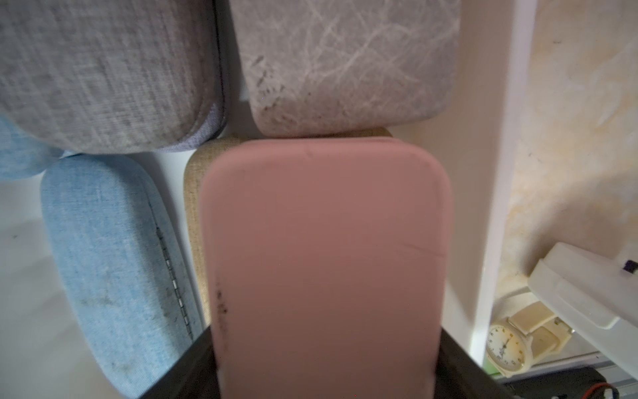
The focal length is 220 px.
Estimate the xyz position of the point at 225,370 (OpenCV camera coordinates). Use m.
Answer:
(-0.027, 0.046, 0.064)

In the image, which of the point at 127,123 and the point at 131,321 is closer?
the point at 127,123

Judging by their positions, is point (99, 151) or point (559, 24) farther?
point (559, 24)

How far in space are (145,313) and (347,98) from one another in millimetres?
151

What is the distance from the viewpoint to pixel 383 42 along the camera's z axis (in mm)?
66

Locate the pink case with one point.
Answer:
[324, 259]

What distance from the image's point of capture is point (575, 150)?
164 mm

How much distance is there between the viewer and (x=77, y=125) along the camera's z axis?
68mm

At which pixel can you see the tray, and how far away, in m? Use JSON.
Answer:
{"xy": [483, 172], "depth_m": 0.089}

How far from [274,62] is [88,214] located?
12.4 cm

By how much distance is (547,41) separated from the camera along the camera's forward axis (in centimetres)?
14.4

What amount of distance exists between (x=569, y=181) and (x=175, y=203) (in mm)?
287

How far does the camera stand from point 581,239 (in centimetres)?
18.2

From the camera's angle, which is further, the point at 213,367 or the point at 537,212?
the point at 537,212

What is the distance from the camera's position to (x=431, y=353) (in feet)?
0.214

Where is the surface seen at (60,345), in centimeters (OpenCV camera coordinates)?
(-15.9, 8.5, 13.7)

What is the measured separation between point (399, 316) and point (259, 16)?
9.1 centimetres

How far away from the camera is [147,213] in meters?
0.126

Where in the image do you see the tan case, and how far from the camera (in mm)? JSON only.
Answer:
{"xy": [193, 179], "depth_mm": 112}

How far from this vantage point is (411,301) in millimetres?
63
